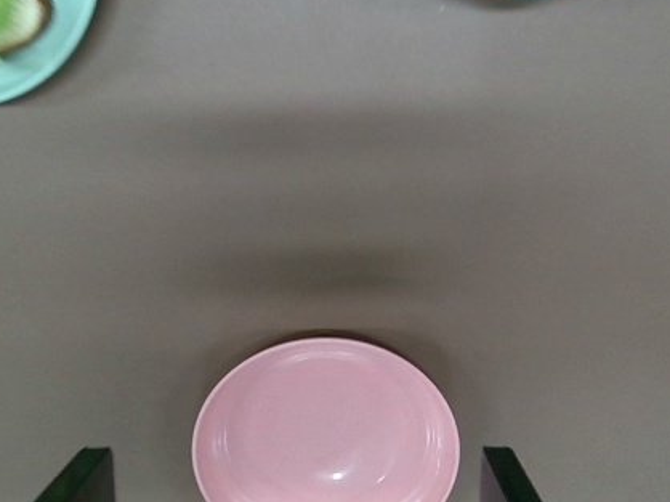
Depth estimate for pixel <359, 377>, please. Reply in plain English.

Pixel <359, 377> sits 46.5 centimeters from the camera.

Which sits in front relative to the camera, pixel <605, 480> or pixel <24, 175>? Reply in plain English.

Pixel <605, 480> and pixel <24, 175> differ in depth, and the closer of them is pixel <24, 175>.

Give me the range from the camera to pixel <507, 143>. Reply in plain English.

From where the picture was taken, pixel <507, 143> is about 41.0 centimeters away.

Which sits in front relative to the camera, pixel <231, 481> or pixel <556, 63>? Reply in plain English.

Of pixel <231, 481> and pixel <556, 63>, the lower depth value goes to pixel <556, 63>.

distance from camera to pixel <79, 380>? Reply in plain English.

Seen from the camera, pixel <79, 380> lies at a depth of 47.0 centimeters.

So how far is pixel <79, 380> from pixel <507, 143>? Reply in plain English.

The distance of pixel <79, 380> from pixel <507, 143> is about 35.5 centimeters.

